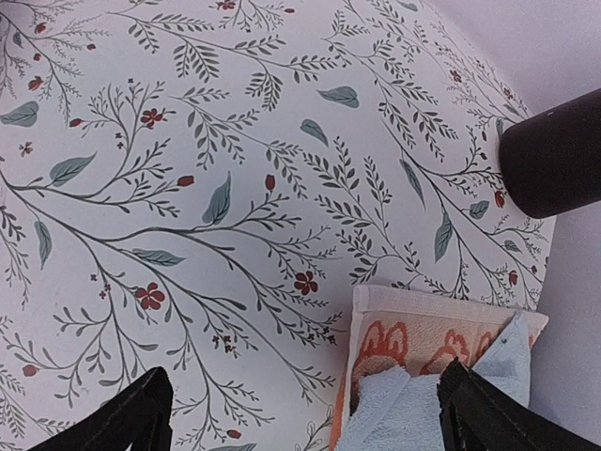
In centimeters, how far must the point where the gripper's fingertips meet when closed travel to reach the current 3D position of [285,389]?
9.2

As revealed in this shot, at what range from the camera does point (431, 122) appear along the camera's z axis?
9.59 inches

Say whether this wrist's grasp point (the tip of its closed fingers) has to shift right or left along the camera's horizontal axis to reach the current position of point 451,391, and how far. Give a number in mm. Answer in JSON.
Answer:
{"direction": "right", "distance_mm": 46}

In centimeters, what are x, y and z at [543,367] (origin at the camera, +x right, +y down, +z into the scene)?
(24.7, 14.8, 24.1)

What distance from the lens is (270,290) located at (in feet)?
0.591

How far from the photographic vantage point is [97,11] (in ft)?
0.556

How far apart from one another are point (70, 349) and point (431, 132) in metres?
0.296

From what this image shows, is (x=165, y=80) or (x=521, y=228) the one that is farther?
(x=521, y=228)

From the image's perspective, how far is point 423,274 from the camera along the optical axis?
215mm

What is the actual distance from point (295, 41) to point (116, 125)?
0.141 meters

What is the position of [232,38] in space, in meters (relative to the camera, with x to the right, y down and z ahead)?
(-0.050, -0.133, 0.200)

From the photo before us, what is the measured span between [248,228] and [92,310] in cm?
10.2

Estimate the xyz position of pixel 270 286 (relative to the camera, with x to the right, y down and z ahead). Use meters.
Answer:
(-0.018, 0.036, 0.181)

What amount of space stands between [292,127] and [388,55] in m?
0.121

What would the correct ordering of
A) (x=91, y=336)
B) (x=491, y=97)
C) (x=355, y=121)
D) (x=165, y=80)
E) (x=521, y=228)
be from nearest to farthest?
1. (x=91, y=336)
2. (x=165, y=80)
3. (x=355, y=121)
4. (x=521, y=228)
5. (x=491, y=97)

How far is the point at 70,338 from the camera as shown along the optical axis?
0.455ft

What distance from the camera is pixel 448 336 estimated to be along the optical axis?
0.208 meters

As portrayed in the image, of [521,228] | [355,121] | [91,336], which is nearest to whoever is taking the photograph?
[91,336]

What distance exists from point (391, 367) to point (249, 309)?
0.315ft

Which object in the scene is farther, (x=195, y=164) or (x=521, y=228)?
(x=521, y=228)

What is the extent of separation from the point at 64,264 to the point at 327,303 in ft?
0.516

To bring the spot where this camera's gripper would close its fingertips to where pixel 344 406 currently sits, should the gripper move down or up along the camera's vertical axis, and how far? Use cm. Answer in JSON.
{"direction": "down", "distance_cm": 5.6}

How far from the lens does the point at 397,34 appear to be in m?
0.253

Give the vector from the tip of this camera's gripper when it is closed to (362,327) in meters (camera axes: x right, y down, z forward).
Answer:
(0.034, 0.009, 0.085)

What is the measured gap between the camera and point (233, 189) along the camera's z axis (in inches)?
7.20

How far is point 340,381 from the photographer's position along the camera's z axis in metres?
0.183
